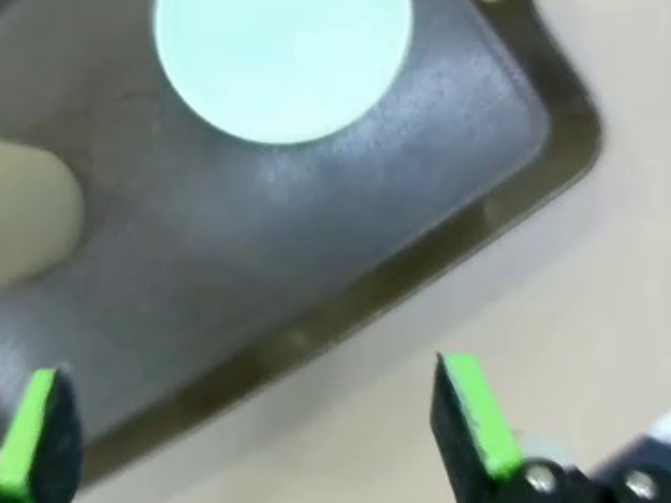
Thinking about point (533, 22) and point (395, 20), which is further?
point (533, 22)

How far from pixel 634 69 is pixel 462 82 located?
0.104m

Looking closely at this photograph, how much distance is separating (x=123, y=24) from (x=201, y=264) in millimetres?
137

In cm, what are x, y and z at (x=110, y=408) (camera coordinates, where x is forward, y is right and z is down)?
(35.1, -12.6, 9.1)

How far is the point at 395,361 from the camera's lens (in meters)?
0.353

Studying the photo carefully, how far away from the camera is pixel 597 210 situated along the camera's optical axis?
34.4cm

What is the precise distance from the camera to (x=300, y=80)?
282mm

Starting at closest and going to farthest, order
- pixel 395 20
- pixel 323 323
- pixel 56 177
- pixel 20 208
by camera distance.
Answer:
1. pixel 20 208
2. pixel 395 20
3. pixel 56 177
4. pixel 323 323

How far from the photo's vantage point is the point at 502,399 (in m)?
0.357

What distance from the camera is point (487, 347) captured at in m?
0.353

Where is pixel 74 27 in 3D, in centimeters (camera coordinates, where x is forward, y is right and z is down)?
(32.6, -14.4, -12.2)

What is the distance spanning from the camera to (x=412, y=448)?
36.0 cm

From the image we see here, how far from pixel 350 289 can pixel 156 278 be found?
4.10 inches

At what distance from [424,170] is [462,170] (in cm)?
2.0

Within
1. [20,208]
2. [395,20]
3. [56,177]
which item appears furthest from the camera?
[56,177]

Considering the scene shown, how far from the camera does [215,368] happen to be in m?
0.348

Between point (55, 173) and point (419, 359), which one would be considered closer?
point (55, 173)

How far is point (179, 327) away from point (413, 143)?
0.159 metres

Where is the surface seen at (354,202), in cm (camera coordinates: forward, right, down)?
(33.8, 1.0, -2.5)

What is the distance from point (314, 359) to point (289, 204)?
85 millimetres

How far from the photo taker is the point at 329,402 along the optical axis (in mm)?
356

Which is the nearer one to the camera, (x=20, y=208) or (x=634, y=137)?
(x=20, y=208)

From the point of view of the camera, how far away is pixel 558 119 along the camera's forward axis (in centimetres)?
33.1
